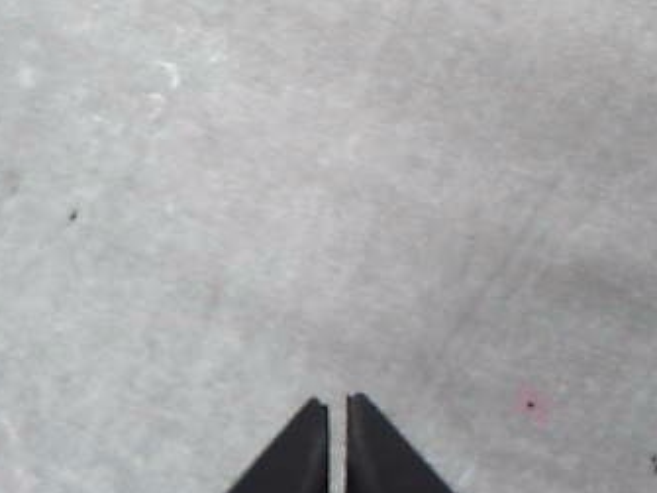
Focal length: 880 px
the depth at point column 30, row 266, in centimeters? Use a full sentence.
=> From the look of it, point column 30, row 266 is 29.2 centimeters from the camera.
Along the viewing direction, how far away is point column 193, row 99, in centimeters? Use a full sentence.
=> The range from the camera to point column 193, row 99 is 30.2 centimeters.
Give me the direct distance from point column 236, row 244 to point column 193, row 99. (in centimeters) Use a full sentence.
=> The real-world distance between point column 236, row 244 and point column 193, row 99 is approximately 5.5 centimeters.
How far into the scene is point column 236, row 244, counting from the camera, in centimeters? Use a full sentence.
=> The camera is separated from point column 236, row 244 by 28.6 centimeters.
Estimate the distance between the camera and point column 595, row 150. (in centimeters) Tell me briefly.
=> Point column 595, row 150 sits 28.0 centimeters from the camera.
How far away from the viewer does point column 628, row 464 sit, in centimeters? Use a full sentence.
=> The range from the camera to point column 628, row 464 is 25.3 centimeters.
Between point column 46, row 368 and point column 628, row 464, what's the distance, in centimeters? Use a full sentence.
=> The estimated distance from point column 628, row 464 to point column 46, row 368 is 17.7 centimeters.
